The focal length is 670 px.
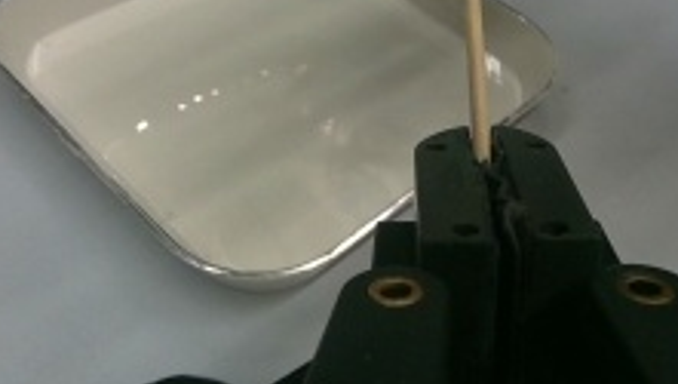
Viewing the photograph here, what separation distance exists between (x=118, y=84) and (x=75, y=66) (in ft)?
0.057

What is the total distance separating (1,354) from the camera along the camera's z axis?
0.172 m

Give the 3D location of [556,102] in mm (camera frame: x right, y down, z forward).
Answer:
(81, -33, 237)

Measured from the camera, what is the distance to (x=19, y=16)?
0.230 metres

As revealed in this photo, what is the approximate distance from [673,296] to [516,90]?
17.7 centimetres

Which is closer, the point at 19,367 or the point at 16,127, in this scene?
the point at 19,367

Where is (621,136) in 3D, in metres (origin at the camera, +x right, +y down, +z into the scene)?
(0.101, -0.020, 0.228)

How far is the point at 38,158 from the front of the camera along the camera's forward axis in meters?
0.210

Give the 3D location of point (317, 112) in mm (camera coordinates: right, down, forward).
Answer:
(-6, -27, 225)

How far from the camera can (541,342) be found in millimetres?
77

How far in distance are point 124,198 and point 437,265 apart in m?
0.125

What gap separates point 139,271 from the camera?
187mm

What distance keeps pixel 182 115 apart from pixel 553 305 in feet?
0.552

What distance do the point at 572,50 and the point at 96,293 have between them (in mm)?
192

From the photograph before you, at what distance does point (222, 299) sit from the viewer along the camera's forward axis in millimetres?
183

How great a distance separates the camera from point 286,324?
0.178 m

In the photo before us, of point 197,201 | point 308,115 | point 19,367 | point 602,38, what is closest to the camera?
point 19,367

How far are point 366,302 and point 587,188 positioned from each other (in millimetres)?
162

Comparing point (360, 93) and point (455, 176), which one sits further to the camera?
point (360, 93)

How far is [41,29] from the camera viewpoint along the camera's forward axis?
0.237m

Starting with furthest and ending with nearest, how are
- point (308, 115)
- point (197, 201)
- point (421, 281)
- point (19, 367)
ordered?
point (308, 115) → point (197, 201) → point (19, 367) → point (421, 281)

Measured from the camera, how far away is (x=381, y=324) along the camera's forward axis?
6.7 centimetres
